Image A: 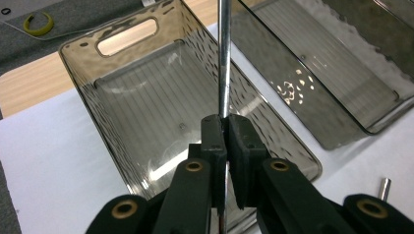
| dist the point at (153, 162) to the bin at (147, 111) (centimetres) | 7.0 |
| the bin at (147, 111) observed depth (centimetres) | 28.7 |
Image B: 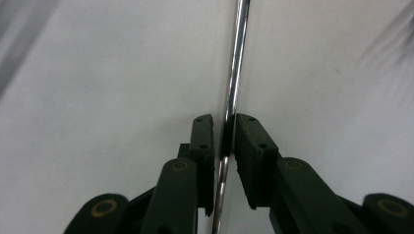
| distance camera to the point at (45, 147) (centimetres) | 10.5 |
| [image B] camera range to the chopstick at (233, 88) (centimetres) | 10.8 |
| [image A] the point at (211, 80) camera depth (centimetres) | 30.7 |
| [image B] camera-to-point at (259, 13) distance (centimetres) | 10.5 |
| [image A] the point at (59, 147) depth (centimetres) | 26.6 |
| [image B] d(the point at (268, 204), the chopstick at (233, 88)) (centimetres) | 5.7 |
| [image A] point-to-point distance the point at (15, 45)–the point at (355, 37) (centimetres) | 147.3 |
